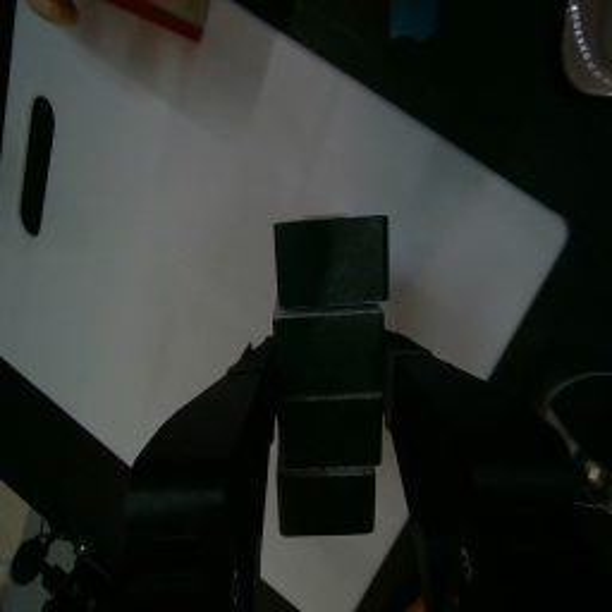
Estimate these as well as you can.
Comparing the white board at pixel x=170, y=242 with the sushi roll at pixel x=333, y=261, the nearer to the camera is the sushi roll.
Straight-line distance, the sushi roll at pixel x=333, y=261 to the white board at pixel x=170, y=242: 185 mm.
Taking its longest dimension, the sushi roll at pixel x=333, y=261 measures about 35 mm.
